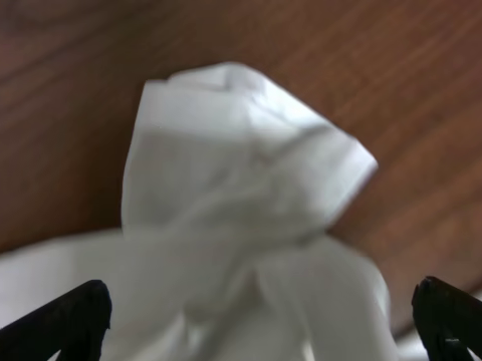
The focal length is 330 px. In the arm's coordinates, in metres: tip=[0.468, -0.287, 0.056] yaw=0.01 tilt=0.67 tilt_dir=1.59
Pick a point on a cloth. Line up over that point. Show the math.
Cloth: at (238, 287)
Spot straight below the gripper: (260, 279)
Error right in the picture ≈ -0.010 m
Error up in the picture ≈ -0.004 m
Picture right, in the arm's axes = (cos(yaw), sin(yaw)) = (cos(0.01), sin(0.01)) = (1.000, 0.010)
Picture up, in the arm's axes = (-sin(yaw), cos(yaw)) = (-0.010, 1.000)
Move = error right · picture right + error up · picture up = -0.010 · (1.000, 0.010) + (-0.004) · (-0.010, 1.000) = (-0.010, -0.004) m
New position = tip + move = (0.468, -0.287) + (-0.010, -0.004) = (0.458, -0.291) m
Distance to move = √((-0.010)² + (-0.004)²) = 0.011 m
Lined up already (within 0.02 m)? 0.011 < 0.02, so yes
